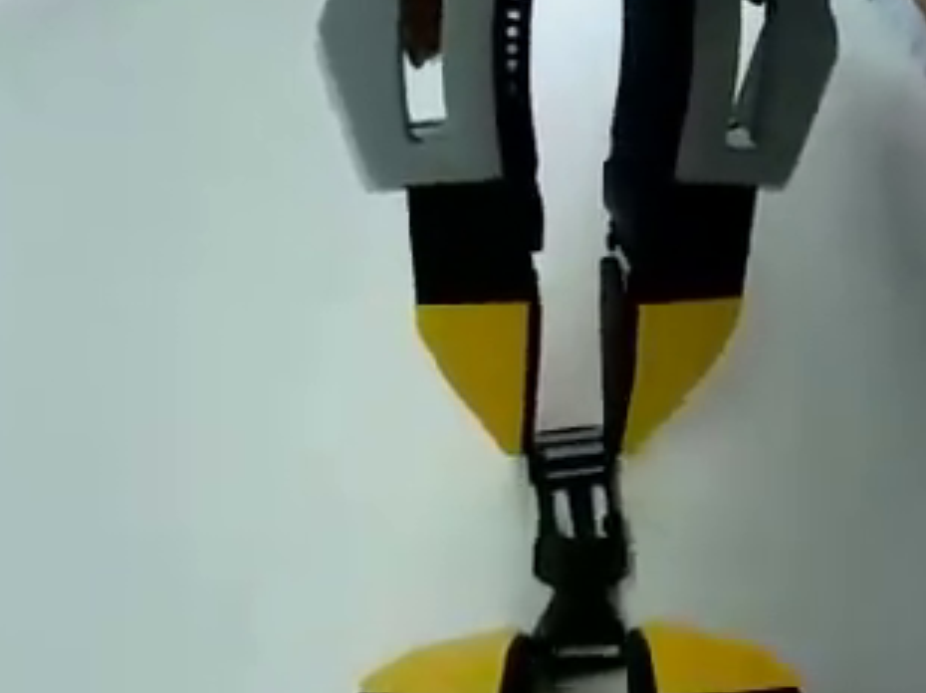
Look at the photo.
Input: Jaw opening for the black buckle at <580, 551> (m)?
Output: 0.019 m.
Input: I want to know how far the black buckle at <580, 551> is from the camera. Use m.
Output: 0.125 m.
